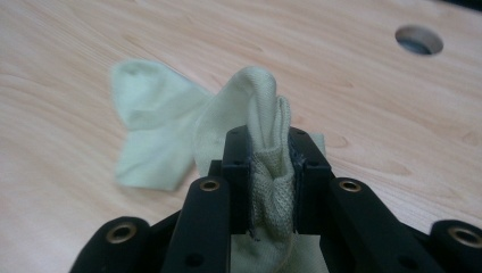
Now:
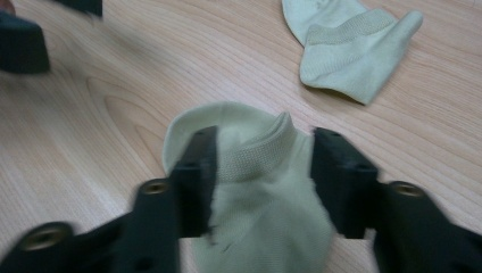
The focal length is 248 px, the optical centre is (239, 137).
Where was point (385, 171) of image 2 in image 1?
hidden
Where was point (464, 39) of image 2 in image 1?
hidden
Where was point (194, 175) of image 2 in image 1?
on the gripper
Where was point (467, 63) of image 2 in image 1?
hidden
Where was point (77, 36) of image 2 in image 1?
out of view
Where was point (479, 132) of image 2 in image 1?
hidden
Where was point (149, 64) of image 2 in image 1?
out of view
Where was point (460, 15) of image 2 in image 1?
[276, 79]
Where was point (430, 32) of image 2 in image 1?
hidden
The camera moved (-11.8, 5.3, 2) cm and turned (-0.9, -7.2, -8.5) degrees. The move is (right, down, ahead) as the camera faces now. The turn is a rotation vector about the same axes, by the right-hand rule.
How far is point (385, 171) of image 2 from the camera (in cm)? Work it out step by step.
Match in image 1: hidden, so can't triangulate
Estimated depth ≈ 15.0 cm
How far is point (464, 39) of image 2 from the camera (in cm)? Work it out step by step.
Match in image 1: hidden, so can't triangulate
Estimated depth ≈ 20.0 cm
